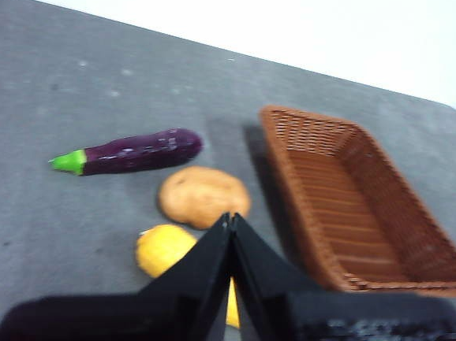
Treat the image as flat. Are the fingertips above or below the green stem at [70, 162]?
below
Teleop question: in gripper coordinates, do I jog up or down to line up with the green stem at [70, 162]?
down
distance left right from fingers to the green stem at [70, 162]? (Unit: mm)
left by 161 millimeters
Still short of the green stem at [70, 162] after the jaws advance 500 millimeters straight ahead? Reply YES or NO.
NO
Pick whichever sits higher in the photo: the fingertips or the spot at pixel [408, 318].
the fingertips
